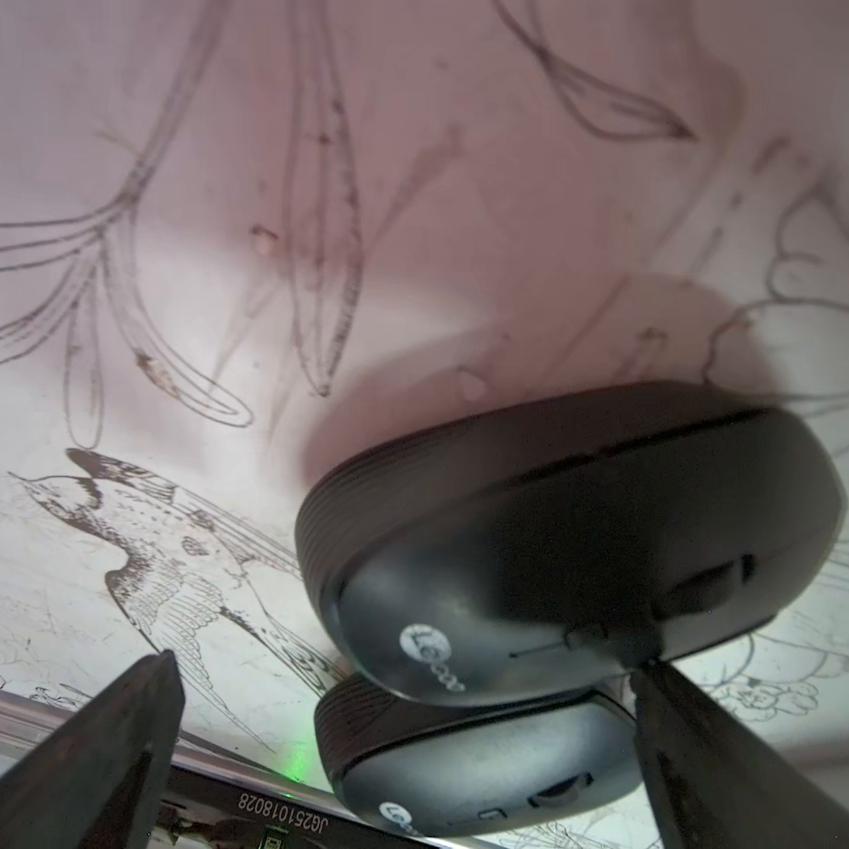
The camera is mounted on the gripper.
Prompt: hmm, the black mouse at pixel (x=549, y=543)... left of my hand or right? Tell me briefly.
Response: Relative to the end effector, the black mouse at pixel (x=549, y=543) falls on the right.

